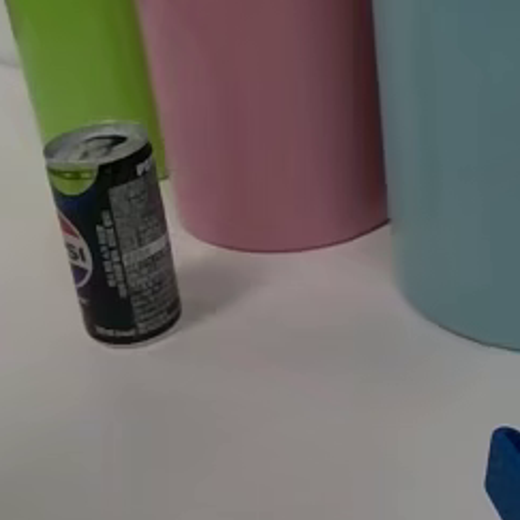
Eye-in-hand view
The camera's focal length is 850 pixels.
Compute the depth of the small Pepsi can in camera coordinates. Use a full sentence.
The photo places the small Pepsi can at a depth of 39.1 cm.
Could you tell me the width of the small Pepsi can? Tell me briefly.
The small Pepsi can measures 5.0 cm across.
